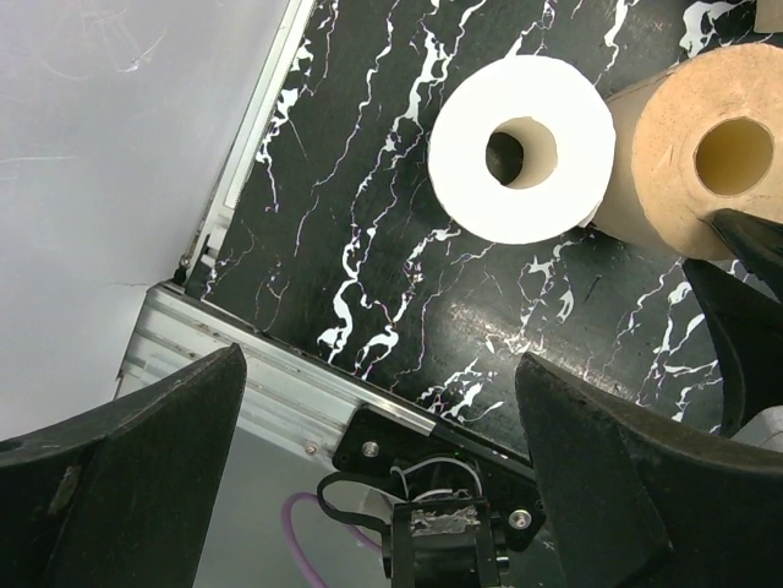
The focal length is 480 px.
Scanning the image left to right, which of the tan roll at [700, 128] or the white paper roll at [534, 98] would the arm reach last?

the tan roll

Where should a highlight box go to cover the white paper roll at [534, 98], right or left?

right

